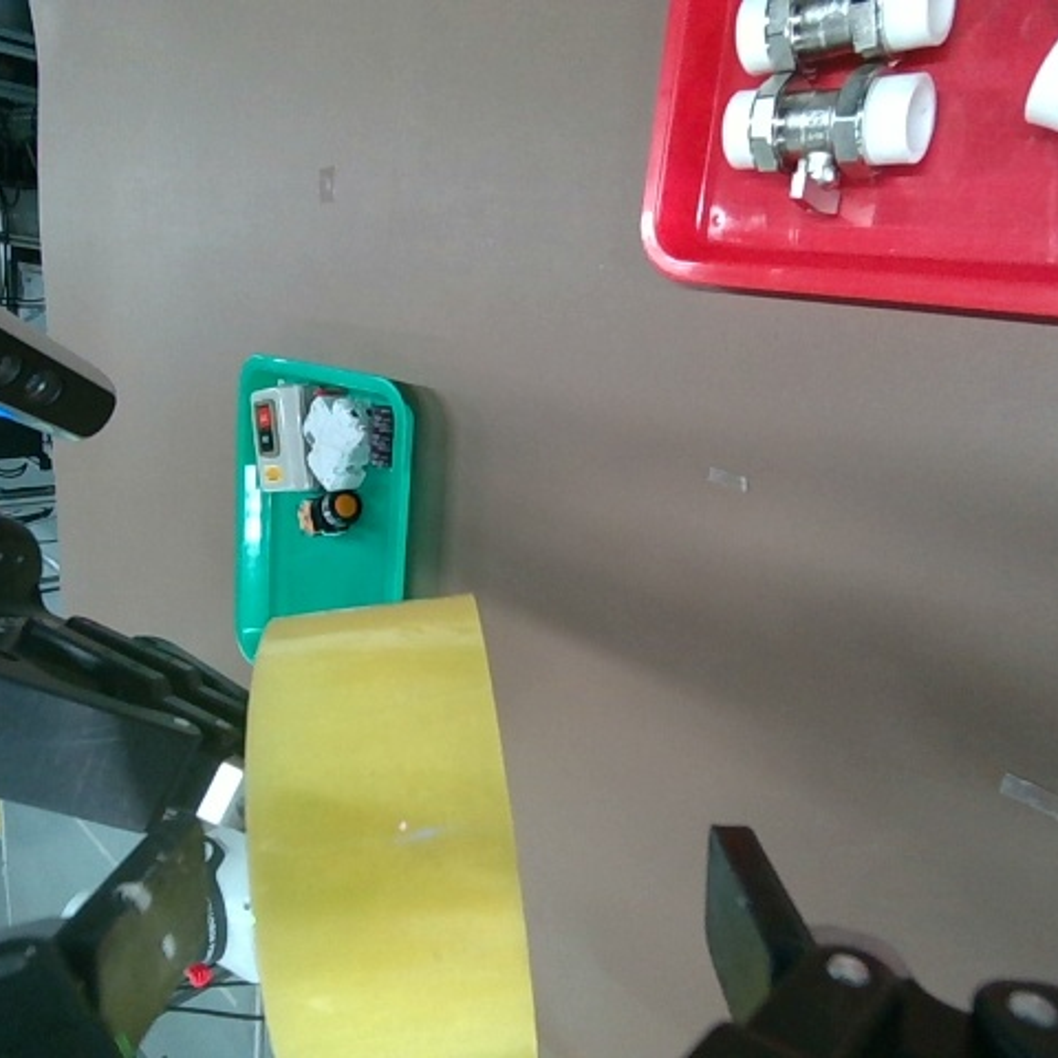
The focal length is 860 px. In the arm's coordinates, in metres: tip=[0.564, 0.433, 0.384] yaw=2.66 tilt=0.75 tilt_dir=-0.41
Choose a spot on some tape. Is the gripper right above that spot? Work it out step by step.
Tape: pixel (1017, 787)
Where the gripper would land: (465, 842)
Error right in the picture ≈ 0.019 m
Error up in the picture ≈ -0.128 m, after correcting for the viewing angle (in raw pixels, the point is above the landing spot)
Picture right, in the arm's axes = (cos(yaw), sin(yaw)) = (cos(2.66), sin(2.66)) = (-0.886, 0.463)
Picture up, in the arm's axes = (-sin(yaw), cos(yaw)) = (-0.463, -0.886)
Move = error right × picture right + error up × picture up = 0.019 × (-0.886, 0.463) + (-0.128) × (-0.463, -0.886) = (0.042, 0.122) m
New position = tip + move = (0.564, 0.433) + (0.042, 0.122) = (0.606, 0.555) m
Distance to move = √(0.042² + 0.122²) = 0.129 m
Lined up (within 0.02 m)? 0.129 ≥ 0.02, so no
